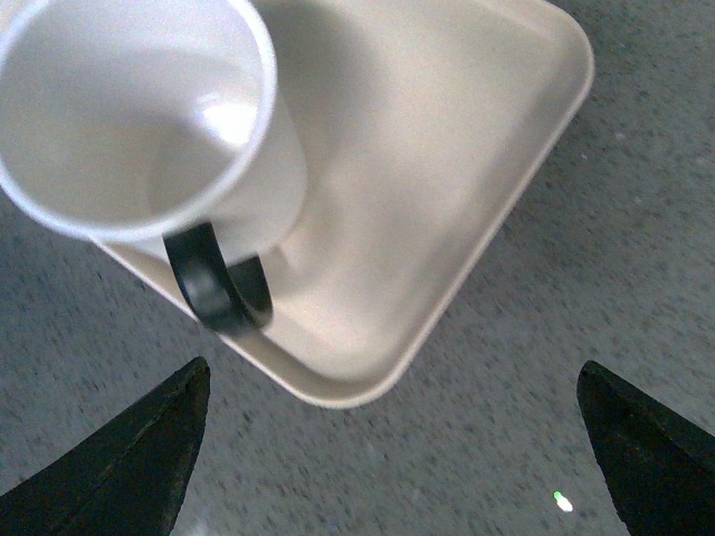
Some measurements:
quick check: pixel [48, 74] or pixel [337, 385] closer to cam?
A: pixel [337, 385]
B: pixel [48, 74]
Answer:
B
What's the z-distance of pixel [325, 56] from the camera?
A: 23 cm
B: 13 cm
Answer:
A
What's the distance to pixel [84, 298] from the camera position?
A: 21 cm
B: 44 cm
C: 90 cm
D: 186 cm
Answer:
A
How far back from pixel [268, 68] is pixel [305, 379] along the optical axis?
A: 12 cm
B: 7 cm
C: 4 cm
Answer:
B
